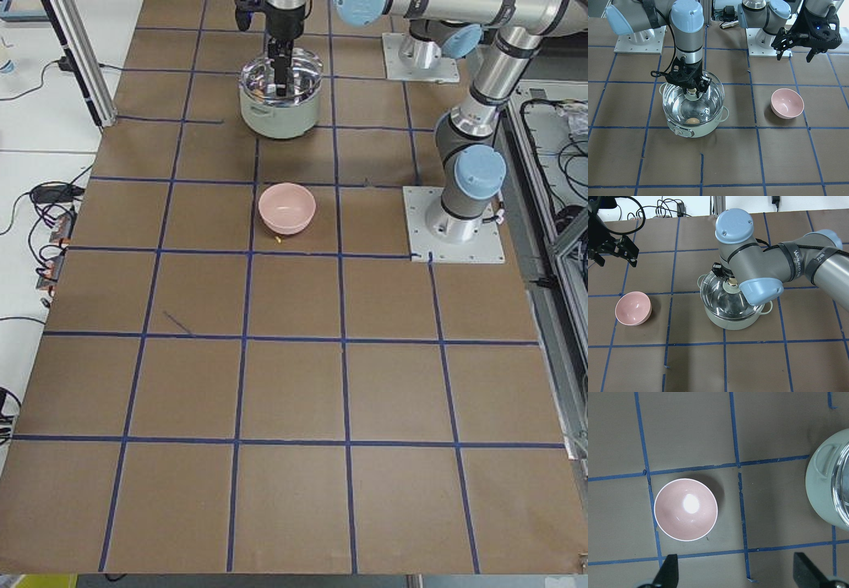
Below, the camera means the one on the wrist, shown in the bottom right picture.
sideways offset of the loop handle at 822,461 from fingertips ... 8.2 inches to the right
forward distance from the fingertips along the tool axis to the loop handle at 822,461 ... 9.9 inches
